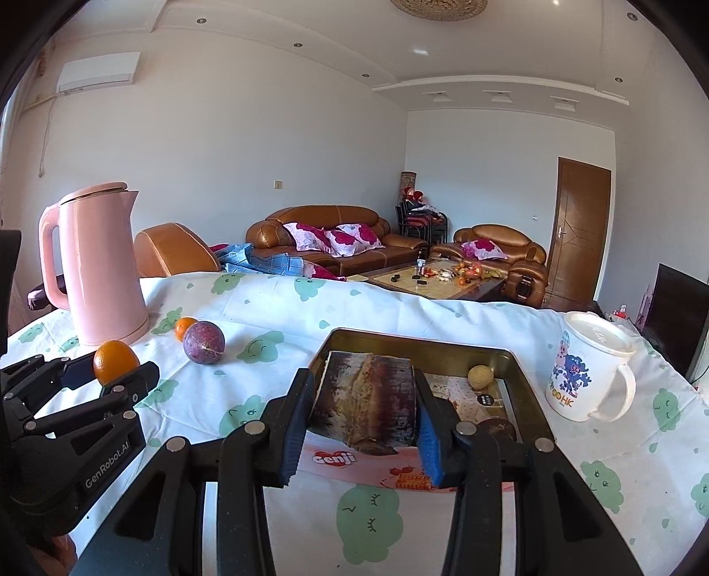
Prompt: How far is the small yellowish round fruit seen at (480, 377) from where the picture was taken?
[A] 0.81 meters
[B] 0.46 meters
[C] 0.26 meters
[D] 0.15 meters
Response: C

Prompt: How far is the dark purple chunk seen at (368, 399) from where the picture was taken?
[A] 0.05 meters
[B] 0.10 meters
Response: B

Prompt: How far is the point at (567, 227) from where the picture was taken?
[A] 3.01 meters
[B] 6.14 meters
[C] 8.77 meters
[D] 4.30 meters
Response: A

Prompt: How far is the white lidded mug seen at (585, 368) from where the picture was taken?
[A] 0.19 meters
[B] 0.27 meters
Response: A

Prompt: How far is the point at (496, 158) from where the picture was taken?
[A] 1.19 meters
[B] 3.37 meters
[C] 2.00 meters
Response: B

Prompt: How far is the point at (275, 243) from where the picture was taken?
[A] 2.42 meters
[B] 3.45 meters
Response: A

Prompt: I need to know which is nearer the camera, the point at (455, 124) or the point at (229, 242).
[A] the point at (455, 124)
[B] the point at (229, 242)
Response: B

